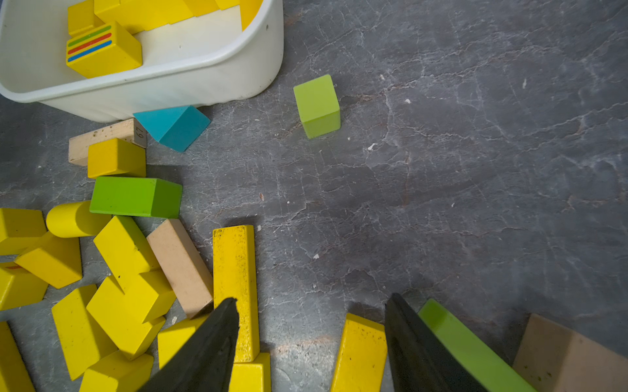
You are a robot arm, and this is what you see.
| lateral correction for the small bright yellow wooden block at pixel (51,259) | Left |
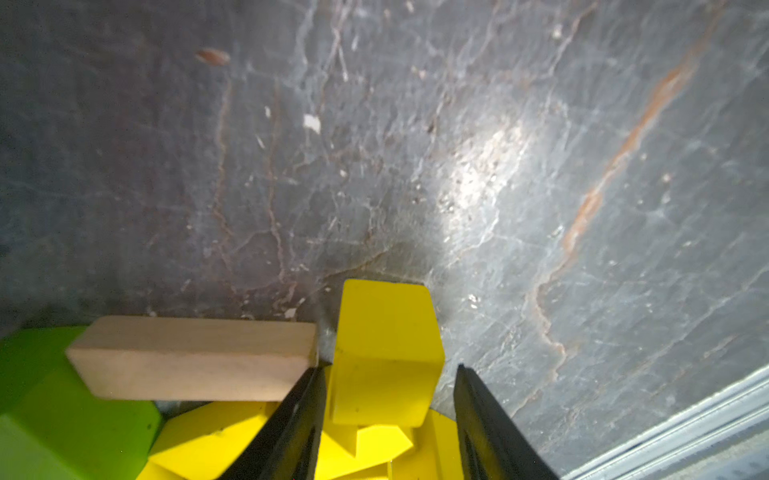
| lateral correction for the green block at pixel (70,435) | Left |
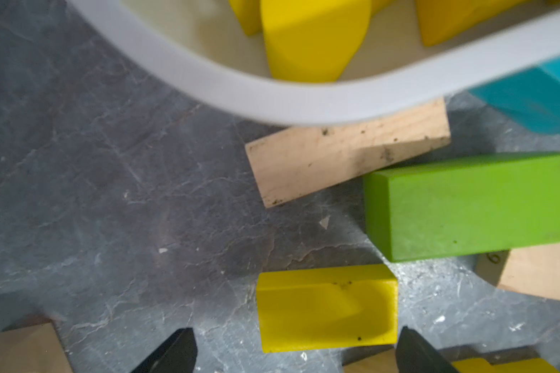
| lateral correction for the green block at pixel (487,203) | Right |
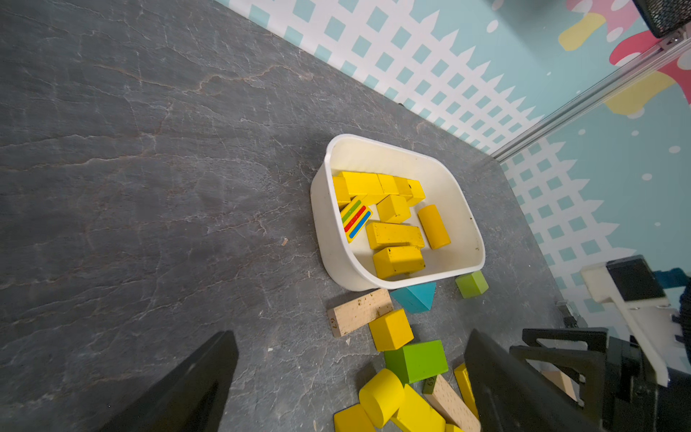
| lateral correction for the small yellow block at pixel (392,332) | Right |
